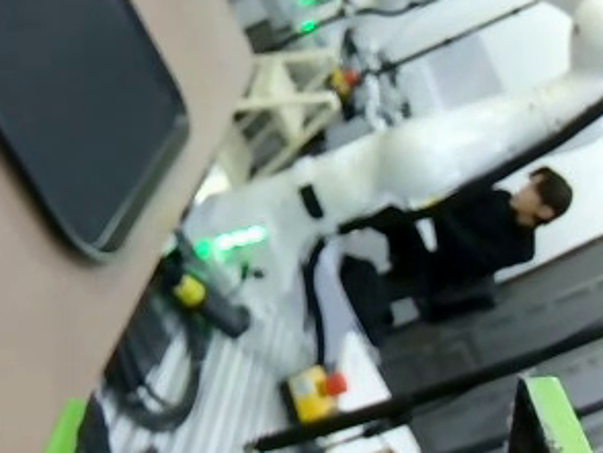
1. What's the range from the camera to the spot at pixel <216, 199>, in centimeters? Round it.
115 centimeters
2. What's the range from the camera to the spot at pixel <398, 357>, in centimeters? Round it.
373 centimeters
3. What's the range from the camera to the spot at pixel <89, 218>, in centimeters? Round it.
59 centimeters
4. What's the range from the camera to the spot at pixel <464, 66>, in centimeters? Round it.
248 centimeters
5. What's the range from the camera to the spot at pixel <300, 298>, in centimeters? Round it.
141 centimeters
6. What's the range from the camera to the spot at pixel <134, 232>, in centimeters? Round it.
65 centimeters
